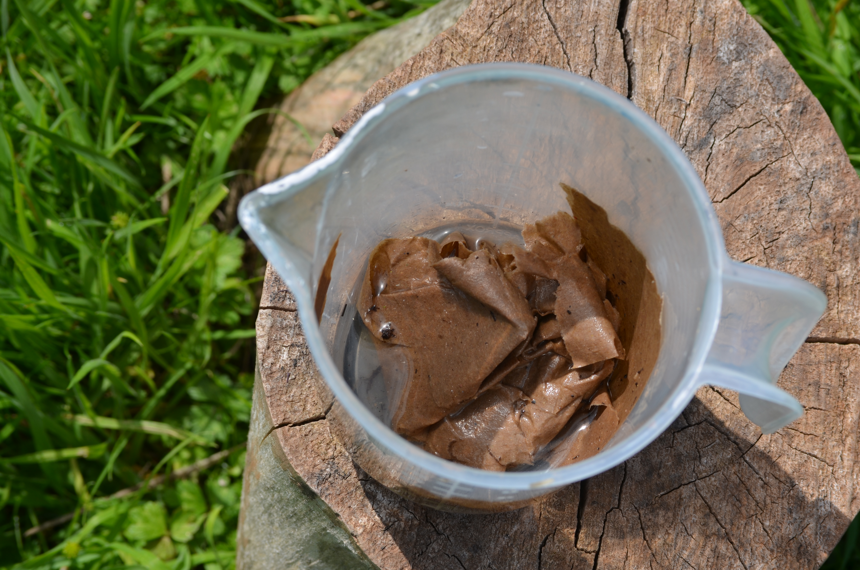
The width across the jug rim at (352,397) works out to eleven centimetres.
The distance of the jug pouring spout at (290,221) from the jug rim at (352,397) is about five centimetres.
